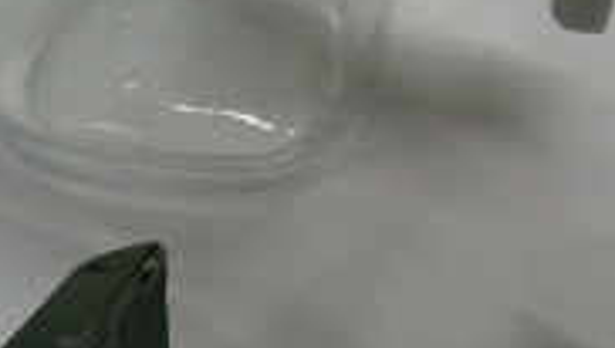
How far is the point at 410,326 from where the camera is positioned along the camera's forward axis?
0.116m

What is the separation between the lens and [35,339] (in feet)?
0.231

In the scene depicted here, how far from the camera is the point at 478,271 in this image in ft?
0.397

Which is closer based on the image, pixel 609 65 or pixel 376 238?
pixel 376 238

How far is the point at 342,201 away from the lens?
13.1cm

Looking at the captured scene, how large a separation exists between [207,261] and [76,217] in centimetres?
2.7

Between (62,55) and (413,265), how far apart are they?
0.086 m

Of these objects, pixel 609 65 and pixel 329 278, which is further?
pixel 609 65

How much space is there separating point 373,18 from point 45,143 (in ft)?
0.233

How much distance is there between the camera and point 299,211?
130 millimetres

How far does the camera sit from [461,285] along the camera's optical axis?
119mm

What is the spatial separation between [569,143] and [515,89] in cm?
1.6

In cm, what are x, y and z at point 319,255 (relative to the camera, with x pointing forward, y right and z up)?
(12.4, 0.2, -1.4)

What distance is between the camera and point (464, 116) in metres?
0.141

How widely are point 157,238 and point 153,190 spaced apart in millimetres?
10

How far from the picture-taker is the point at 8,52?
0.158m

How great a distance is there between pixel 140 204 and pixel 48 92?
34 millimetres

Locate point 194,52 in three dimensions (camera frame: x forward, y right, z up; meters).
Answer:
(0.154, -0.023, 0.024)

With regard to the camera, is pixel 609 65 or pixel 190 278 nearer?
pixel 190 278

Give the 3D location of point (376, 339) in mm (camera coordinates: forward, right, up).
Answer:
(115, 11, -26)

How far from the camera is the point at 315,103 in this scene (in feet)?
0.475
